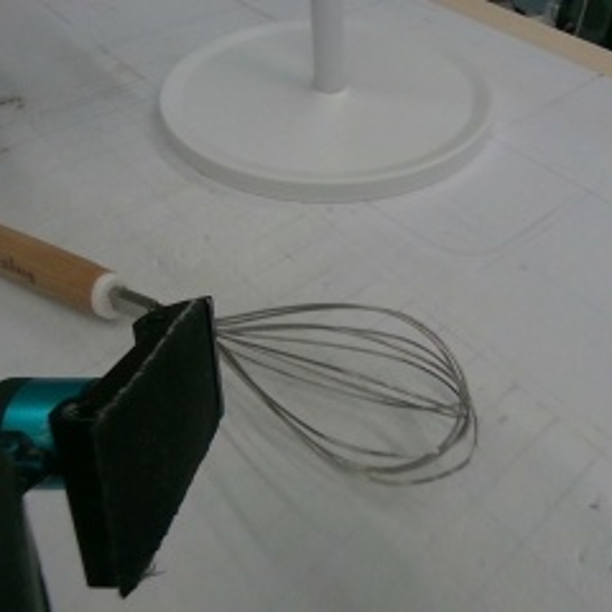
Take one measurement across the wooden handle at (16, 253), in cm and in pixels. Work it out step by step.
True span ~ 2.0 cm
Edge pixels: (6, 277), (24, 235)
Span in the image = sqrt((24 - 6)**2 + (277 - 235)**2) = 46 px
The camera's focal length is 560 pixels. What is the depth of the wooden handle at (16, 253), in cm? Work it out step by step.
Depth = focal length * true span / span in the image = 560 * 2.0 / 46 = 24.3 cm
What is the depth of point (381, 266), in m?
0.26
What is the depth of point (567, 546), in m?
0.18
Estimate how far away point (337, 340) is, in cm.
23.0
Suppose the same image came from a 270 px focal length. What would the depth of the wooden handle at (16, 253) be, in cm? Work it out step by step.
Depth = focal length * true span / span in the image = 270 * 2.0 / 46 = 11.7 cm
